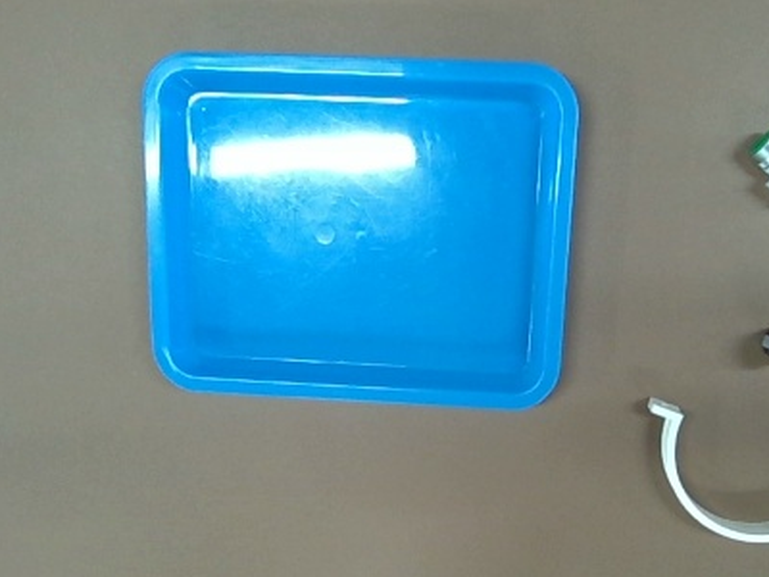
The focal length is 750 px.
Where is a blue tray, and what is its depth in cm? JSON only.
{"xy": [362, 216], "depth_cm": 60.3}
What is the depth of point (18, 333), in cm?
64.1
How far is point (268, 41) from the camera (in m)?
0.58
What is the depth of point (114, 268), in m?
0.62
